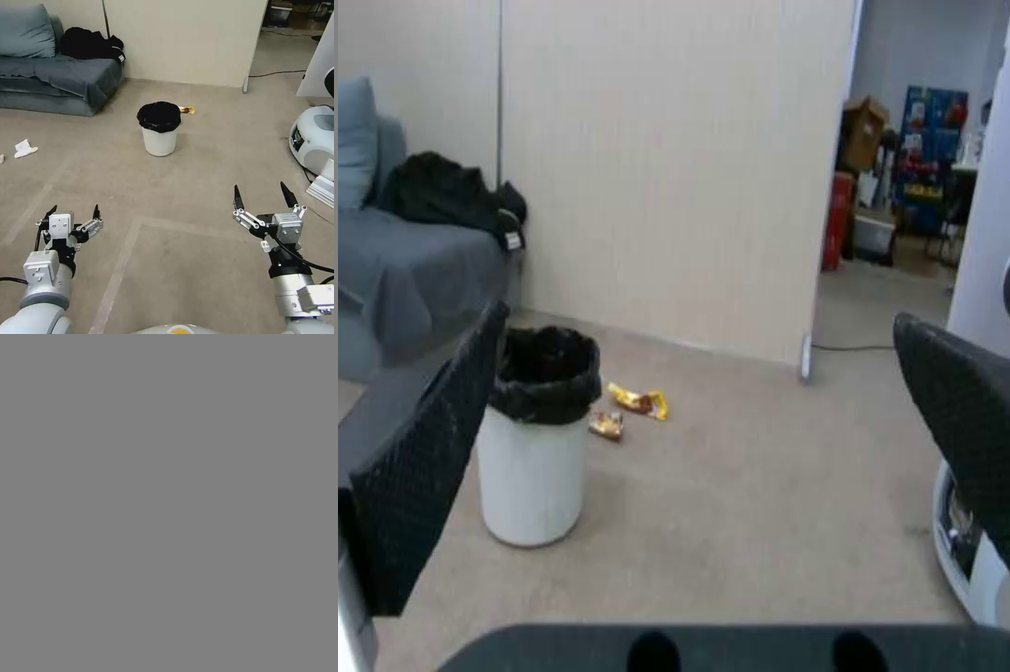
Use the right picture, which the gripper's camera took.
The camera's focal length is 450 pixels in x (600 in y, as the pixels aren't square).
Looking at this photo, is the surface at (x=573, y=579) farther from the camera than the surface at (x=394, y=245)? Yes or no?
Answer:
No.
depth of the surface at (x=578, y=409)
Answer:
0.80 m.
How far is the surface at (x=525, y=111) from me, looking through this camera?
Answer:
The surface at (x=525, y=111) sits about 1.82 m away.
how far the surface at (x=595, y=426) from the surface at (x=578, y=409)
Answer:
Around 0.42 m, point to point.
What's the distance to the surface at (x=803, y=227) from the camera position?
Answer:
Around 1.72 m.
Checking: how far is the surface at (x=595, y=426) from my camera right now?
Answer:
Approximately 1.21 m.
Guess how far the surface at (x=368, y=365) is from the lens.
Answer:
Around 1.26 m.
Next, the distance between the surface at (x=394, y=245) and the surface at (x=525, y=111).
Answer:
The distance is about 0.75 m.
